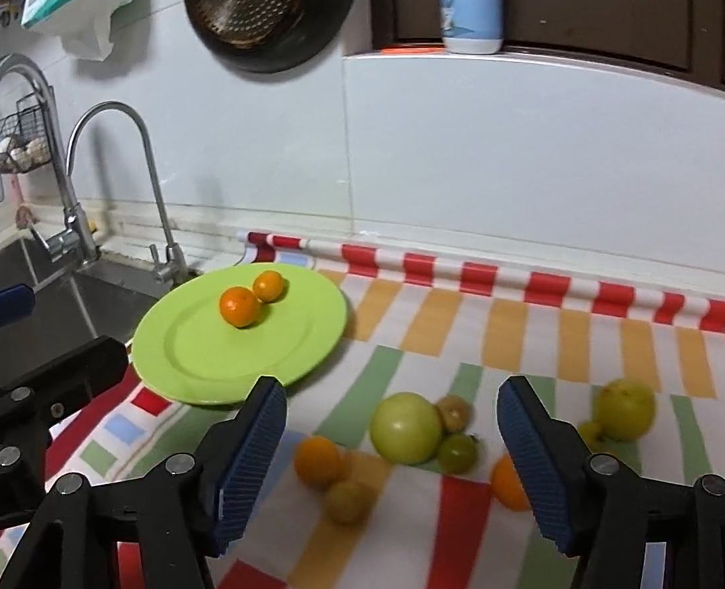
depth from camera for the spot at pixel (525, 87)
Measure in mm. 322 millimeters
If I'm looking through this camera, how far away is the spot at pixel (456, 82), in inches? 13.6 inches
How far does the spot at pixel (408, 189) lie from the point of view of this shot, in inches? 16.8 inches
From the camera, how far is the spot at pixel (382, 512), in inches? 9.3 inches
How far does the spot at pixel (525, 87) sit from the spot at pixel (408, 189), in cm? 16.5 centimeters
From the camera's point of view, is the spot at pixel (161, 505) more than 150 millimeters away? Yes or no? no
